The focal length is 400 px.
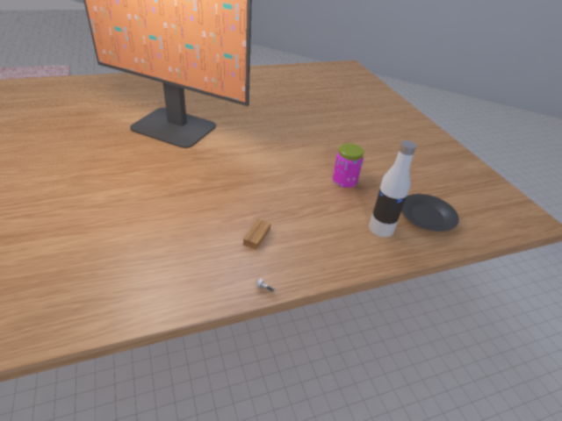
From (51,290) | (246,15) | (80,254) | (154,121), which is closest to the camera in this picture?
(51,290)

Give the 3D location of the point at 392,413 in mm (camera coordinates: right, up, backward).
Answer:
(361, -656, -1285)

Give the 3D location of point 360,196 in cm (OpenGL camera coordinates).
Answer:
(20.6, 3.5, -103.4)

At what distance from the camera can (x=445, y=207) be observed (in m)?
1.01

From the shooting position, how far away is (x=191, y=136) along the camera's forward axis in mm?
1180

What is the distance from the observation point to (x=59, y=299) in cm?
73.1

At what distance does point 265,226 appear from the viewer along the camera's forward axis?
35.13 inches

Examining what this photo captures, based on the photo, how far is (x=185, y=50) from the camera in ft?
3.42

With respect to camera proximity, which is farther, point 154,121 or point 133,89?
point 133,89

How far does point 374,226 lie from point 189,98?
2.722 feet

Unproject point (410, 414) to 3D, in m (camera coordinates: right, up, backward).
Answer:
(0.419, -0.660, -1.287)

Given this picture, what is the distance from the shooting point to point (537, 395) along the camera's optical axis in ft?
4.49

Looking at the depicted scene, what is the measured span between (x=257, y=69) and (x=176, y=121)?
56.4 cm

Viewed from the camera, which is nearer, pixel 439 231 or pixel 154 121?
pixel 439 231

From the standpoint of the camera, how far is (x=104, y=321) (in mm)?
703

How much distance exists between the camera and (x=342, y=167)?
40.03 inches

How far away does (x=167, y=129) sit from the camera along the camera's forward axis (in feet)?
3.94

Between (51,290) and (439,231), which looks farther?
(439,231)

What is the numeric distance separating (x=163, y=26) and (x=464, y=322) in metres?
1.48

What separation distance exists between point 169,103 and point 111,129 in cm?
19.0

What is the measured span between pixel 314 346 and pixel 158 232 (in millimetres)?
821

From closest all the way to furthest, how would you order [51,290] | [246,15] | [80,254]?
[51,290] → [80,254] → [246,15]

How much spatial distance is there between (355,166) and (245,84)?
353mm
